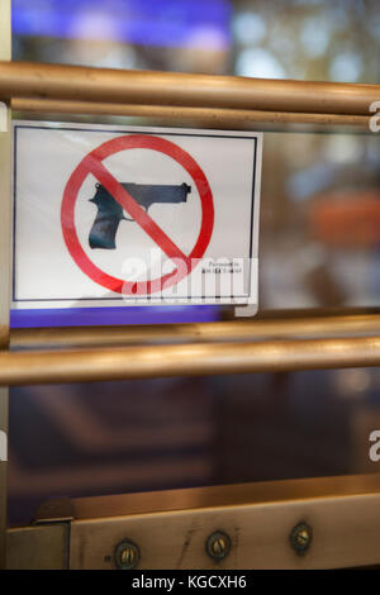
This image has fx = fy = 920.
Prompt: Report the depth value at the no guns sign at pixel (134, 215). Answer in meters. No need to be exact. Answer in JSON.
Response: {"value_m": 0.81}

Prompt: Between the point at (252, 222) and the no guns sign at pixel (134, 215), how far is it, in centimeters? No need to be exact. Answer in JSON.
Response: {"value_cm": 11}

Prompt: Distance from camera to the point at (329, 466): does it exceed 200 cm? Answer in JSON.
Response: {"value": false}

